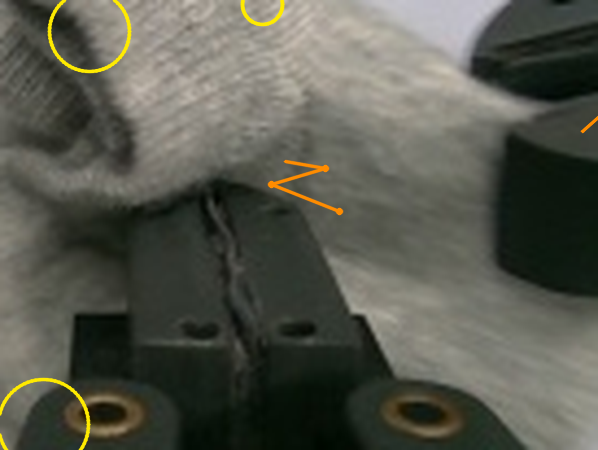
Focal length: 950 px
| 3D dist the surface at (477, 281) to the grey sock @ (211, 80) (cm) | 3.6 |
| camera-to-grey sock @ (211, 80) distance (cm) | 8.4 |
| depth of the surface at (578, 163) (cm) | 9.2 |
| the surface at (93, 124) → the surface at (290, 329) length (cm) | 3.0 |
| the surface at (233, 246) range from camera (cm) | 7.9 |
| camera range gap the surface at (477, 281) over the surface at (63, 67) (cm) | 2.2 |
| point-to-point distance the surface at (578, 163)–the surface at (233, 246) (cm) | 3.4 |
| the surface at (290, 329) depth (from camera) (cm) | 6.7 |
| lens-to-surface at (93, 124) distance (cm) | 8.4 |
